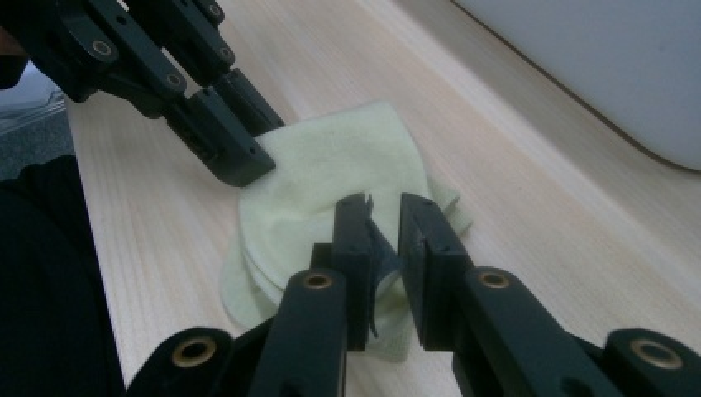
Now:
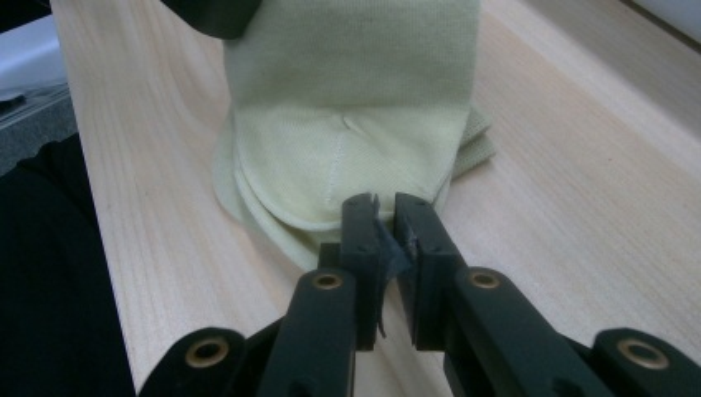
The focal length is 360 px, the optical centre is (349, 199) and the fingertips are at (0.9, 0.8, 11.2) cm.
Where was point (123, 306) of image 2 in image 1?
[115, 312]
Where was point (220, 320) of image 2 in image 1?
[205, 325]
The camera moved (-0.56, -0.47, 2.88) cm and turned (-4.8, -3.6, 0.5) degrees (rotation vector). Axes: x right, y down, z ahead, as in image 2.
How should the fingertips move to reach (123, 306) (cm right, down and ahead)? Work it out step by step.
In image 1: (115, 312)
Lens distortion: small
With the camera's turn undone = (115, 312) rotated by (4.8, 3.6, -0.5) degrees = (151, 278)
Parallax in x = 151 - 123 = 28 px
Pixels from centre = 151 - 349 = -198 px
Depth = (focal length * move right - pixels from centre * move ahead) / parallax = (360 * (-0.56) - (-198) * 2.88) / 28 = (-201.6 - (-570.24)) / 28 = 368.64 / 28 = 13.2 cm
Right of the camera = (x - centre x) * depth / focal length = (123 - 349) * 13.2 / 360 = -8.3 cm
Down from the camera = (y - centre y) * depth / focal length = (306 - 199) * 13.2 / 360 = 3.9 cm
Offset = (right, down, depth) - fingertips = (-8.3, 3.9, 13.2) - (0.9, 0.8, 11.2) = (-9.2, 3.1, 2.0) cm
Between the fingers? no
